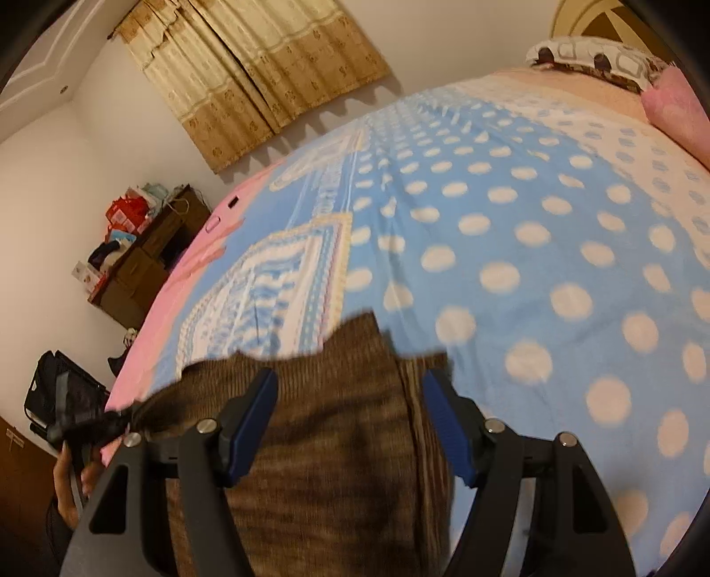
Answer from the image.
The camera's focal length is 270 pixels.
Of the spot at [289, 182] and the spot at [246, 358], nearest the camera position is the spot at [246, 358].
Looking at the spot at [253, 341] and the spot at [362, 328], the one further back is the spot at [253, 341].
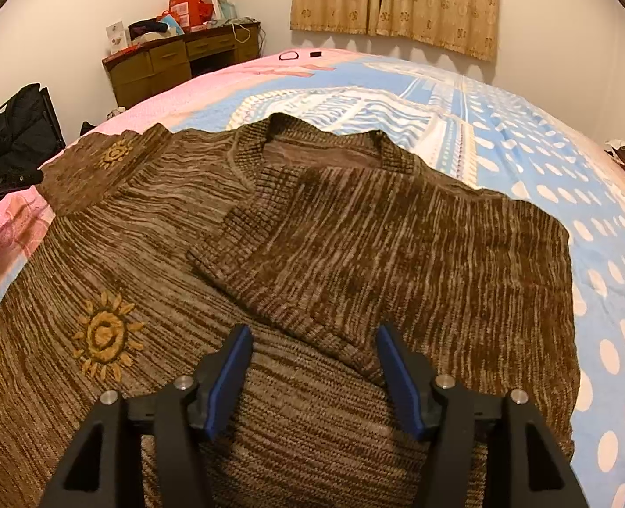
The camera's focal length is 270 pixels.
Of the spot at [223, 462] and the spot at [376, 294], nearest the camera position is the spot at [223, 462].
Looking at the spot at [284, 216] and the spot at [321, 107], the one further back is the spot at [321, 107].
